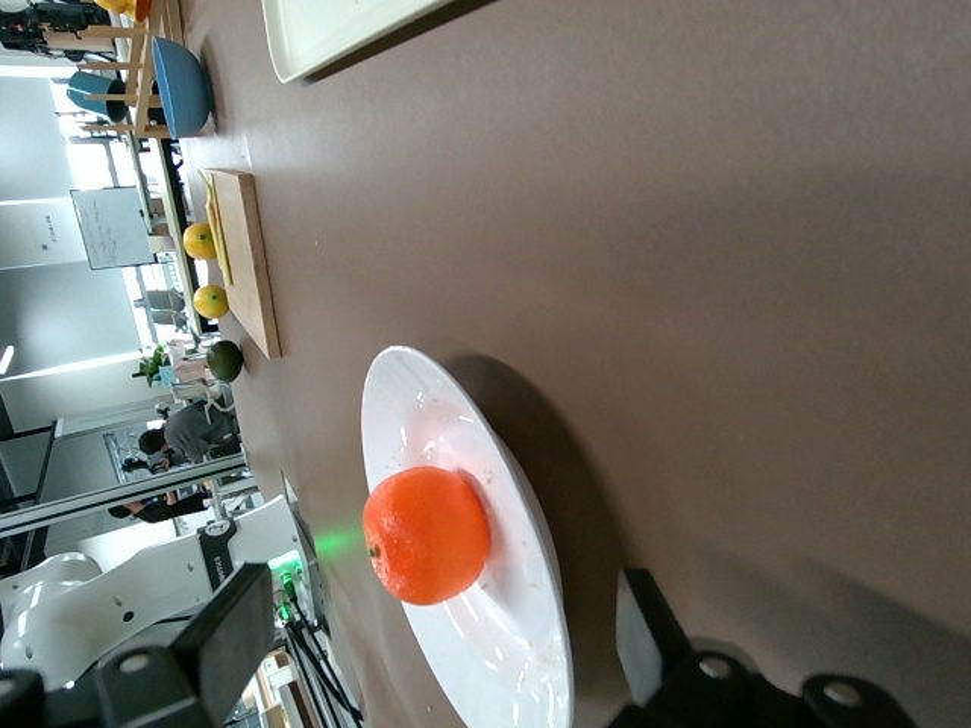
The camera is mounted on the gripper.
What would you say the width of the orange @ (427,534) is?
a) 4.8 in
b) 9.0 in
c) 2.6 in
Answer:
c
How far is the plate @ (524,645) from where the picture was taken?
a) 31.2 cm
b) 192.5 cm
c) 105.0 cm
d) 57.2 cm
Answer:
a
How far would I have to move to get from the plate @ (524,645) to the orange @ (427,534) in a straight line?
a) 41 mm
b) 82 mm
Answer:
b
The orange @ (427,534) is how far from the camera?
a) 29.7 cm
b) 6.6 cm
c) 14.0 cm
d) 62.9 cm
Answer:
a
